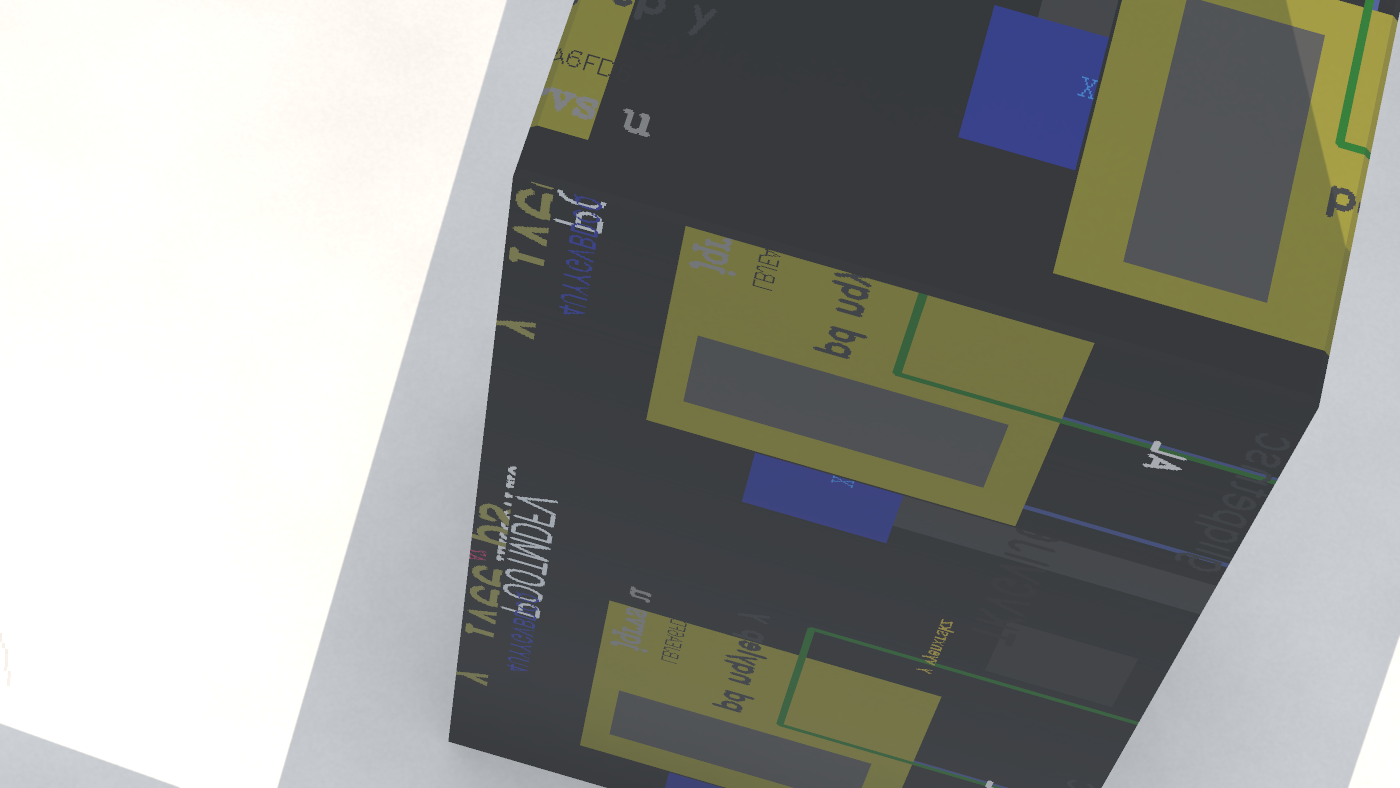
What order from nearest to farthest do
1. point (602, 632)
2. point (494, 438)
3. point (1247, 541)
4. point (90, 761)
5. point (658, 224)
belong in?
point (658, 224) → point (494, 438) → point (602, 632) → point (90, 761) → point (1247, 541)

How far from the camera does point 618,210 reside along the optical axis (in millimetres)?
382

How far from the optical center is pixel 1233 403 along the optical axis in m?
0.383

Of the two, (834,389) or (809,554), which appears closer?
(834,389)

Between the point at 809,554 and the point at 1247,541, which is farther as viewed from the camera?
the point at 1247,541

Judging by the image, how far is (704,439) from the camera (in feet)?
1.386

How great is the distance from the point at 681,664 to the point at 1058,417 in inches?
3.99

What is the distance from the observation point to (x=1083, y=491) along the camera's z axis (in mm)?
409

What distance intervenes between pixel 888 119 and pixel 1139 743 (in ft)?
0.587

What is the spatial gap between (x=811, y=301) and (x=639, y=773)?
14.8 cm

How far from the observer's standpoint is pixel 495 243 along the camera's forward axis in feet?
1.867

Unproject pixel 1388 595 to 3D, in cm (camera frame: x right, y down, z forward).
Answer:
(11.0, 3.2, 55.7)

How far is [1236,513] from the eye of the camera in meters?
0.404

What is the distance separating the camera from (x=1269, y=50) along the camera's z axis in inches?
15.73

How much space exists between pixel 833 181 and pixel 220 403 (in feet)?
0.623

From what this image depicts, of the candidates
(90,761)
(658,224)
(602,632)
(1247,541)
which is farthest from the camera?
(1247,541)

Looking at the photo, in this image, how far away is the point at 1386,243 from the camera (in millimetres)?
588

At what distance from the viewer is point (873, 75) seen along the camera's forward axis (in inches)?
15.44

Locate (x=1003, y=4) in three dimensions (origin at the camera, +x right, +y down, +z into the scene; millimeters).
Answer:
(35, -45, 398)

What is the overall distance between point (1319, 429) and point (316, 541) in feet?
0.539

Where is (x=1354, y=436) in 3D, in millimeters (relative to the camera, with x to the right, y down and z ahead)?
(107, 7, 569)
